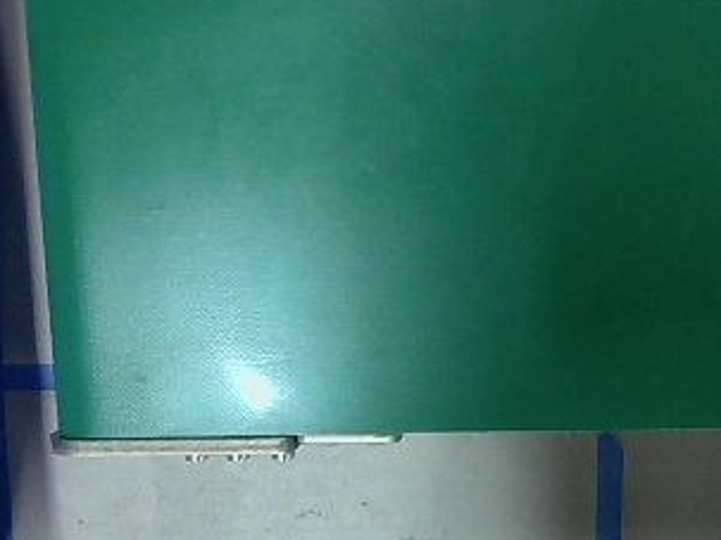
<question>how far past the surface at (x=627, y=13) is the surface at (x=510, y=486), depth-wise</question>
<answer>8.5 cm</answer>
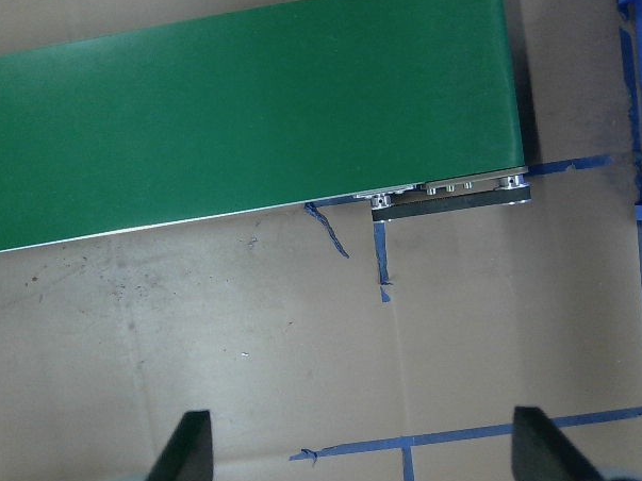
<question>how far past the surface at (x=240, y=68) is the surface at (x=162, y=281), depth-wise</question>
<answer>9.0 cm</answer>
